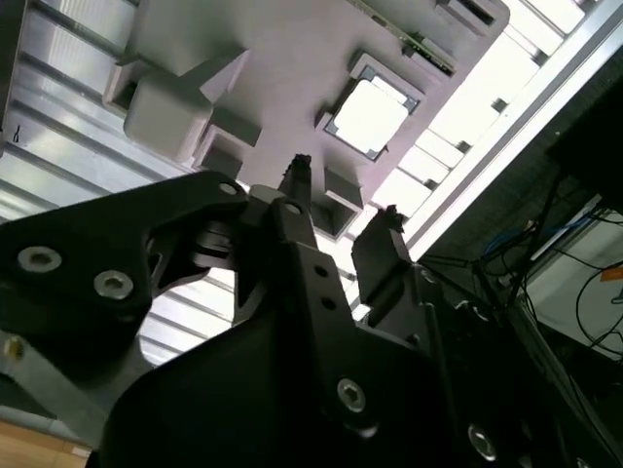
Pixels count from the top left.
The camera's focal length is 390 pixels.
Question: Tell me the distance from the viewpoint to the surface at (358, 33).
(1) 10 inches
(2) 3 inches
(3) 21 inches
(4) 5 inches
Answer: 1

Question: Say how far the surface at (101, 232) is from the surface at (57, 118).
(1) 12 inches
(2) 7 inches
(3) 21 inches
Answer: 1

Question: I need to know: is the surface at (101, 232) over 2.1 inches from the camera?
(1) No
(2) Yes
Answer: 2

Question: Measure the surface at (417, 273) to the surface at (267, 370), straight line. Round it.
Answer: 3 inches

